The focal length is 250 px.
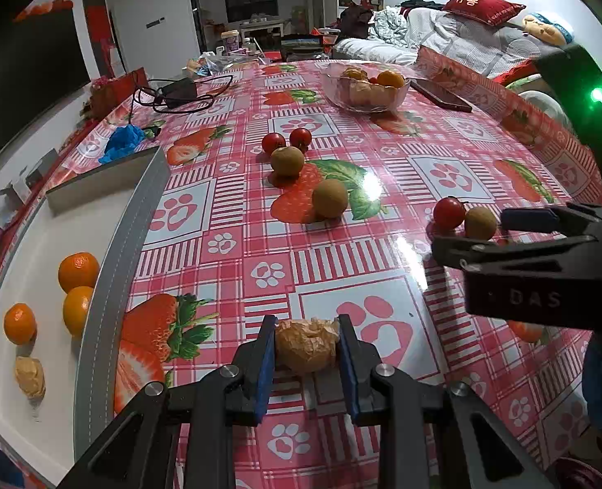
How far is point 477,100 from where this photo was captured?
35.5 centimetres

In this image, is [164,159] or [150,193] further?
[164,159]

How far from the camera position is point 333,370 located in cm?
11.0

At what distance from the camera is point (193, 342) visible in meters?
0.122

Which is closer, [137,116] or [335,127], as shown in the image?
[335,127]

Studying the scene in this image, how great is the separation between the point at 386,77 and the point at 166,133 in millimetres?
314

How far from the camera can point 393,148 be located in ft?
0.764

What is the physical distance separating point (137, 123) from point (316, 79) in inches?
14.13

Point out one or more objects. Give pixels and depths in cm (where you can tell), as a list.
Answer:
- white tray (105, 242)
- black cable (175, 94)
- phone (441, 95): 35.3 cm
- table (455, 176): 20.3 cm
- red cushion (481, 6)

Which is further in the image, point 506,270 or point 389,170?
point 389,170

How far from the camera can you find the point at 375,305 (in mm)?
131

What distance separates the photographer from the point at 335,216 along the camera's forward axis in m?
0.167

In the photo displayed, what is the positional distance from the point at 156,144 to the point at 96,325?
279 millimetres

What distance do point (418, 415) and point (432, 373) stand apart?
0.217 feet

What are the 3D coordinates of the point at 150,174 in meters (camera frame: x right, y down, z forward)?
(-0.129, -0.062, 0.183)

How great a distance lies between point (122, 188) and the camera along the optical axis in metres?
0.223

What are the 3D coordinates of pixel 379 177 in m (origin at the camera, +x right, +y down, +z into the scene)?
(0.066, -0.057, 0.200)

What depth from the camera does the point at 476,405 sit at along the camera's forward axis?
4.9 centimetres
